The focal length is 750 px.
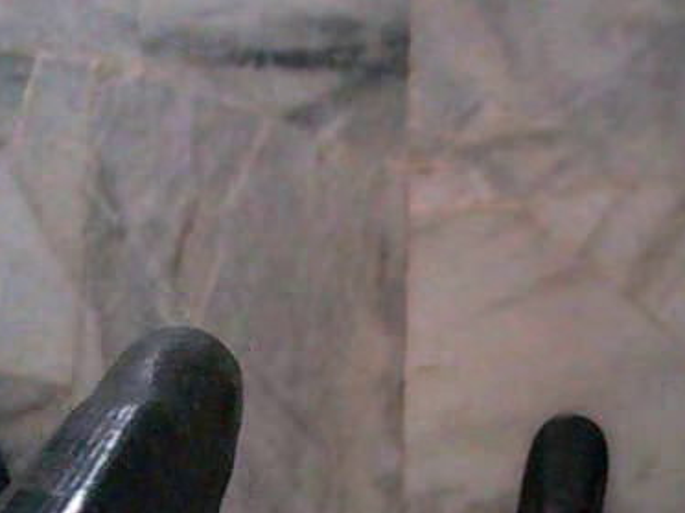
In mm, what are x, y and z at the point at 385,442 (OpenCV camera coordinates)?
(39, 167, 657)

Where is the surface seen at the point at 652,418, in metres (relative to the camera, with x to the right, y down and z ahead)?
(0.270, 0.141, 0.615)

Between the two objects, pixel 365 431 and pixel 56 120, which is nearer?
pixel 365 431

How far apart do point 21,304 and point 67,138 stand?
0.537ft

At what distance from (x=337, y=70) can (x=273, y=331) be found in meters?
0.25

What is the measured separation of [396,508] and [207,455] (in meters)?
0.60

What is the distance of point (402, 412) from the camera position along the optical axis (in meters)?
0.66

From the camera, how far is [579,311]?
2.103 ft

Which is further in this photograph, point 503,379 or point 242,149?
point 242,149

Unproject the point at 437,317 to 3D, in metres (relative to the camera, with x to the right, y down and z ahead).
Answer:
(0.086, 0.055, 0.664)

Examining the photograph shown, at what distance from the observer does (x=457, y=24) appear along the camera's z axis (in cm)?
70.1

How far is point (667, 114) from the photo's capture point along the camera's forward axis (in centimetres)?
65.2

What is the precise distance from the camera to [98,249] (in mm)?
733

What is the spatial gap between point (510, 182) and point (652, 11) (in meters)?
0.20

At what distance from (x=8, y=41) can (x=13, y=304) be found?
0.850 ft

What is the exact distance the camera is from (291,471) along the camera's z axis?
66.9 centimetres

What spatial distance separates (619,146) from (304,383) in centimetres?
35.6

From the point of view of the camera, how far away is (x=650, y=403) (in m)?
0.62

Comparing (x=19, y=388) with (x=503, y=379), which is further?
(x=19, y=388)

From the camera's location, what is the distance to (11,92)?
2.549 feet

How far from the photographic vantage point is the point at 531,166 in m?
0.67
